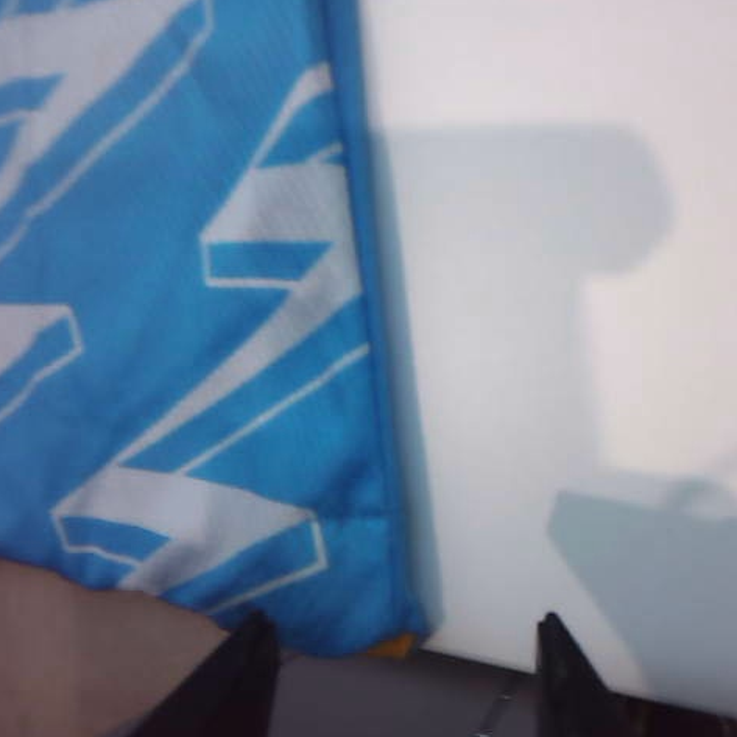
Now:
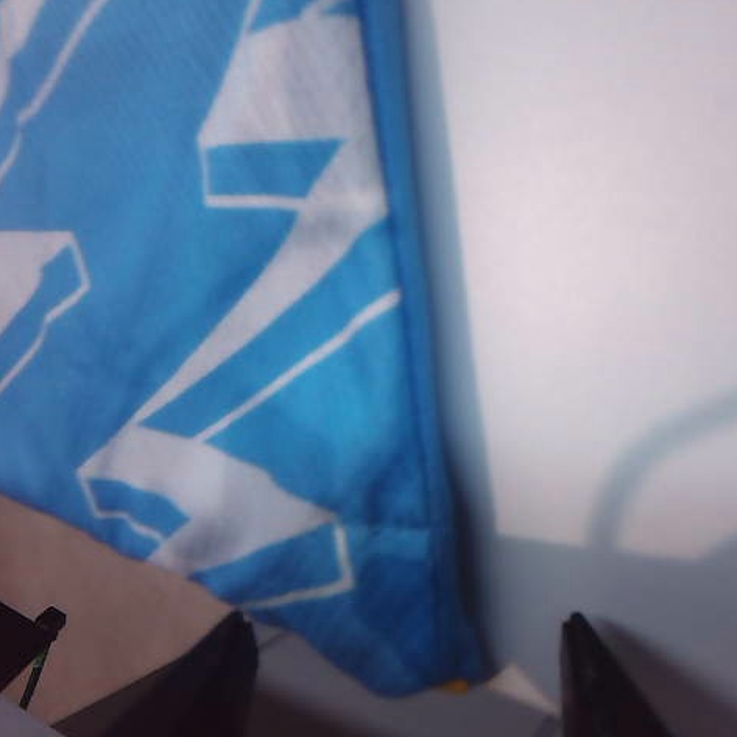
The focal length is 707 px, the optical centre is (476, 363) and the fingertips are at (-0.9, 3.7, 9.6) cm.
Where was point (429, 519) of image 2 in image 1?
[388, 509]
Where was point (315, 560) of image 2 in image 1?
[294, 550]
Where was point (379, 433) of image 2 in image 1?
[353, 445]
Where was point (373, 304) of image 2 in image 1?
[349, 353]
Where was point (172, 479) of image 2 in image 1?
[150, 508]
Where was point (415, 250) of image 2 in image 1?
[380, 318]
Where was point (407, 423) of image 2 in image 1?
[372, 438]
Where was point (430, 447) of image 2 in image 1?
[390, 456]
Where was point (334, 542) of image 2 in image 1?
[312, 534]
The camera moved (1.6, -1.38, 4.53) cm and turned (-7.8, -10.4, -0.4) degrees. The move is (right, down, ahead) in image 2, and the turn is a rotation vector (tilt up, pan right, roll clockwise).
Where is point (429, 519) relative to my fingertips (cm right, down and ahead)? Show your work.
Match in image 1: (388, 509)
Lens distortion: small
With the camera's turn undone = (388, 509) rotated by (7.8, 10.4, 0.4) degrees = (517, 410)
Shift in y = 410 - 519 = -109 px
Pixels from centre = 410 - 363 = 47 px
Depth = (focal length * move down - pixels from centre * move ahead) / shift = (707 * (-1.38) - 47 * 4.53) / (-109) = (-975.66 - 212.91) / (-109) = -1188.57 / (-109) = 10.9 cm
Right of the camera = (x - centre x) * depth / focal length = (429 - 476) * 10.9 / 707 = -0.7 cm
Down from the camera = (y - centre y) * depth / focal length = (519 - 363) * 10.9 / 707 = 2.4 cm
Offset = (right, down, depth) - fingertips = (-0.7, 2.4, 10.9) - (-0.9, 3.7, 9.6) = (0.2, -1.3, 1.3) cm
Between the fingers? no
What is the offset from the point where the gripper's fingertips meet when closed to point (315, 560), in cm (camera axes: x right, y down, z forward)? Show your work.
Match in image 1: (294, 550)
Lens distortion: small
With the camera's turn undone = (294, 550) rotated by (7.8, 10.4, 0.4) degrees = (428, 445)
Shift in y = 445 - 560 = -115 px
Pixels from centre = 445 - 363 = 82 px
Depth = (focal length * move down - pixels from centre * move ahead) / shift = (707 * (-1.38) - 82 * 4.53) / (-115) = (-975.66 - 371.46) / (-115) = -1347.12 / (-115) = 11.7 cm
Right of the camera = (x - centre x) * depth / focal length = (315 - 476) * 11.7 / 707 = -2.7 cm
Down from the camera = (y - centre y) * depth / focal length = (560 - 363) * 11.7 / 707 = 3.3 cm
Offset = (right, down, depth) - fingertips = (-2.7, 3.3, 11.7) - (-0.9, 3.7, 9.6) = (-1.8, -0.4, 2.1) cm
Between the fingers? no
